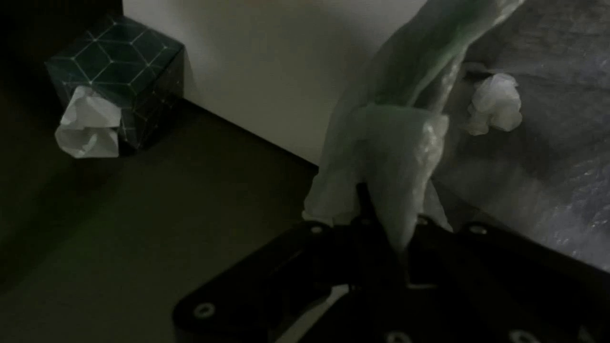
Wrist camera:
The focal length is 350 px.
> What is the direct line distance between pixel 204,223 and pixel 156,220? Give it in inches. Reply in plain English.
A string stretched from pixel 204,223 to pixel 156,220 would measure 2.7 inches.
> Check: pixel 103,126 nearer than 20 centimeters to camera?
no
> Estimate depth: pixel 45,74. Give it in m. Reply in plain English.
Seen from the camera, pixel 45,74 lies at a depth of 0.556 meters.
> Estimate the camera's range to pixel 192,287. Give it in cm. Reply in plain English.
From the lens, pixel 192,287 is about 47.7 centimeters away.
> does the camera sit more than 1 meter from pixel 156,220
no
